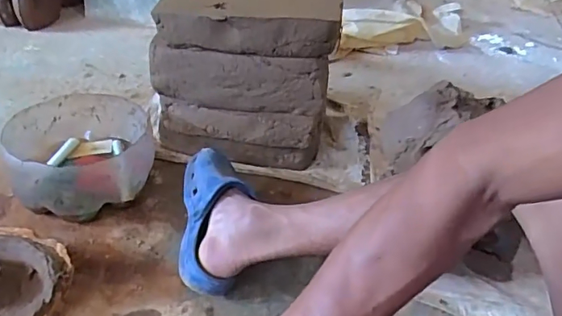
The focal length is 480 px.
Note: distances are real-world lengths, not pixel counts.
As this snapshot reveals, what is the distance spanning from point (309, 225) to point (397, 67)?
841mm

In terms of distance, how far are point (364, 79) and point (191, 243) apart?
791 millimetres

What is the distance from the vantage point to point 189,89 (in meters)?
0.803

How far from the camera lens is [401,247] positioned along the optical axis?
0.371 m

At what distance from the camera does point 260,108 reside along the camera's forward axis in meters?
0.824

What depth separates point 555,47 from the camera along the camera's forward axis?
160.1cm

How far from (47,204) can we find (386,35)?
42.72 inches

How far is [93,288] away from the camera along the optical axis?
681 mm

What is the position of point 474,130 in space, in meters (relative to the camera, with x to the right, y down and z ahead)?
(0.149, -0.022, 0.377)

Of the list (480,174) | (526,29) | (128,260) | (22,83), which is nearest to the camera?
(480,174)

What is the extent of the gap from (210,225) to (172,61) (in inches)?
11.20

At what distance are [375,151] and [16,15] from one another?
1.135 m

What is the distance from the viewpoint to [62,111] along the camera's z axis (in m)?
0.852

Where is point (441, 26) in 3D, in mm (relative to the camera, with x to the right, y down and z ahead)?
(555, -460, 1662)

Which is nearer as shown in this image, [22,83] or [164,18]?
[164,18]

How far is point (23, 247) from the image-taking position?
0.633m

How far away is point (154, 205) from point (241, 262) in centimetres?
25.0

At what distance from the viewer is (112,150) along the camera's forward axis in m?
0.876

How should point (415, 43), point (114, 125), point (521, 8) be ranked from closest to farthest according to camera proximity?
point (114, 125), point (415, 43), point (521, 8)

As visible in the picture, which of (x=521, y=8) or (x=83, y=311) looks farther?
(x=521, y=8)

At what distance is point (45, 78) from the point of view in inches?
45.12

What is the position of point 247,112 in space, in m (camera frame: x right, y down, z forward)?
(-0.059, -0.081, 0.830)
